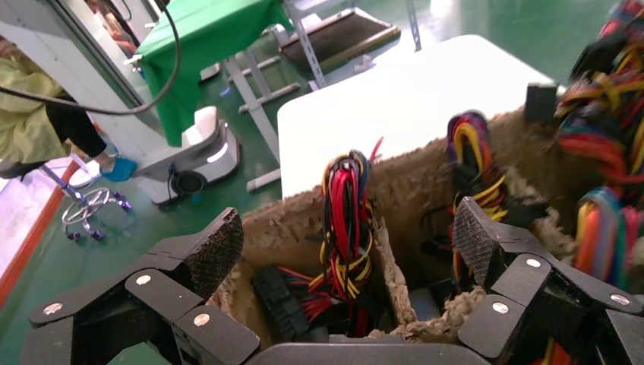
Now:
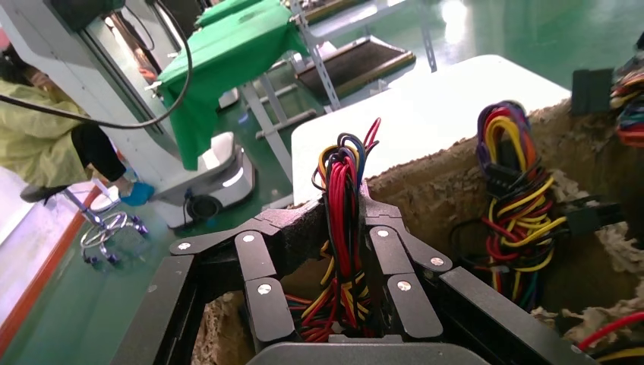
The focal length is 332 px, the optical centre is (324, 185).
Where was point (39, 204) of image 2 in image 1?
[14, 181]
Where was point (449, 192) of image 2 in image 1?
[423, 183]
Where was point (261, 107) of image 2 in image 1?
[244, 80]
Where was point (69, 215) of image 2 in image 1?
[47, 191]
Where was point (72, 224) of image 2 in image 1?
[51, 200]
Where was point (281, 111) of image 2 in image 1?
[264, 84]
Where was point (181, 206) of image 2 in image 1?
[166, 182]
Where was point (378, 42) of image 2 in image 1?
[363, 15]
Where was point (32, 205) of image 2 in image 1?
[7, 181]
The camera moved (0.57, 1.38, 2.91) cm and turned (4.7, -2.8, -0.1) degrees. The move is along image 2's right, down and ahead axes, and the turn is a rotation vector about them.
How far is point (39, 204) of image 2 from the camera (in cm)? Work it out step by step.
Same point in image 1: (14, 181)
Lens distortion: small
Without the rotation = (14, 181) rotated by (-4.7, 2.8, 0.1) degrees = (42, 207)
Disparity in x = 42 - 39 = 3 px, too small to triangulate
Depth by eye ~ 241.2 cm
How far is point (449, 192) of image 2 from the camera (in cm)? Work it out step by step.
Same point in image 1: (423, 183)
Lens distortion: small
Without the rotation = (423, 183) rotated by (-4.7, 2.8, 0.1) degrees = (441, 211)
Disparity in y = 211 - 192 = 19 px
Pixels from centre = 211 - 185 = 26 px
Depth = (focal length * move down - pixels from centre * move ahead) / disparity = (332 * 1.38 - 26 * 2.91) / 19 = (458.16 - 75.66) / 19 = 382.5 / 19 = 20.1 cm
